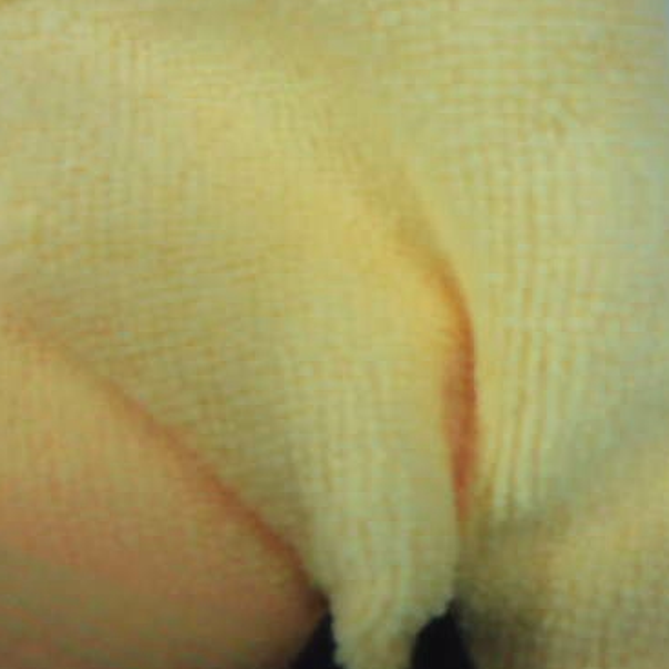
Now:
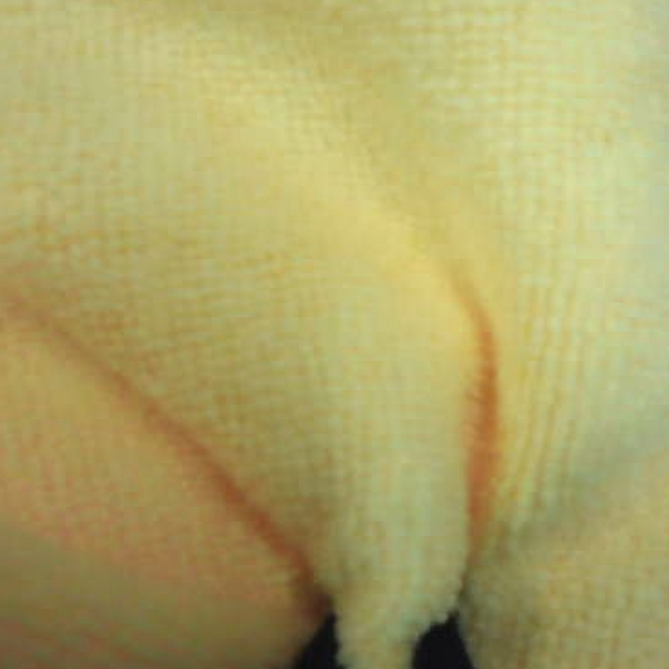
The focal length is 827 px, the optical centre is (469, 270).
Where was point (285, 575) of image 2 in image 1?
moved
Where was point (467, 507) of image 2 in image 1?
moved
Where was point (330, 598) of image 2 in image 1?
moved
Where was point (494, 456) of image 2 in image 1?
moved
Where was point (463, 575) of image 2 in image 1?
moved
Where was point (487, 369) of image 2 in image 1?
moved
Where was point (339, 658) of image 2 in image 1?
on the gripper
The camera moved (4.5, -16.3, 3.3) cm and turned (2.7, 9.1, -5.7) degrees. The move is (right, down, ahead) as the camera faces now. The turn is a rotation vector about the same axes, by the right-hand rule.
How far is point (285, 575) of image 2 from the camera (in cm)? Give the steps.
Same point in image 1: it moved, so can't triangulate
Estimated depth ≈ 10.2 cm
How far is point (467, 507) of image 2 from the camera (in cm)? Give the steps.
Same point in image 1: it moved, so can't triangulate
Estimated depth ≈ 10.0 cm
